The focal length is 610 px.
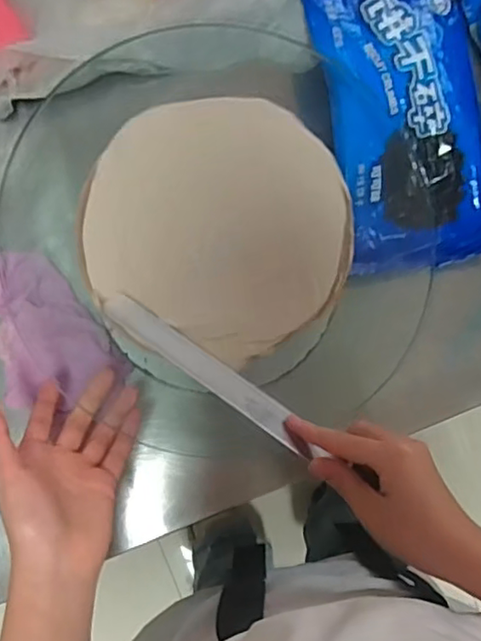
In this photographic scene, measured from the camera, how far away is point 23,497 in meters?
0.343

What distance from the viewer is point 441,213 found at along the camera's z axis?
0.556 metres

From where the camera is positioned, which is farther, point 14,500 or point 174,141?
point 174,141

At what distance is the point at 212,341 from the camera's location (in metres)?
0.437

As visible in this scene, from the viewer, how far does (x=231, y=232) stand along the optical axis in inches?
17.99

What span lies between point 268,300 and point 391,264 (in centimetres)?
15.5

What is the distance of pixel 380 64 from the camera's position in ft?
1.802

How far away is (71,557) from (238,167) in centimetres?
29.1

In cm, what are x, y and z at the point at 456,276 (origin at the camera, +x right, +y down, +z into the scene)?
(21.0, -3.9, 60.8)

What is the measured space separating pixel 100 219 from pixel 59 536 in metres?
0.223

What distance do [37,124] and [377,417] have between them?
38.2 centimetres

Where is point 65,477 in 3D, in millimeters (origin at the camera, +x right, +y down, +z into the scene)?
(-114, 102, 384)

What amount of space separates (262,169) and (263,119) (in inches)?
1.33

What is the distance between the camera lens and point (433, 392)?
544 mm

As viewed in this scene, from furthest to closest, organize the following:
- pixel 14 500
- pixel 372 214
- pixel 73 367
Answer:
pixel 372 214
pixel 73 367
pixel 14 500

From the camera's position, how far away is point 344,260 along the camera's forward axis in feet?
1.509

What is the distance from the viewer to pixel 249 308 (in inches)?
17.59

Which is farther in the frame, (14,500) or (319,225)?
(319,225)

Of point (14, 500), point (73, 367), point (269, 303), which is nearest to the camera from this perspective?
point (14, 500)

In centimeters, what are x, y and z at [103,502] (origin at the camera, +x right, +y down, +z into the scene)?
(-9.0, 12.0, 38.5)

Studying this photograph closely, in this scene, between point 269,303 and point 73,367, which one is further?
point 73,367

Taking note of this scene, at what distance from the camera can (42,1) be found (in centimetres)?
56.9

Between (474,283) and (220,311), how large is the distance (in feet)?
0.955
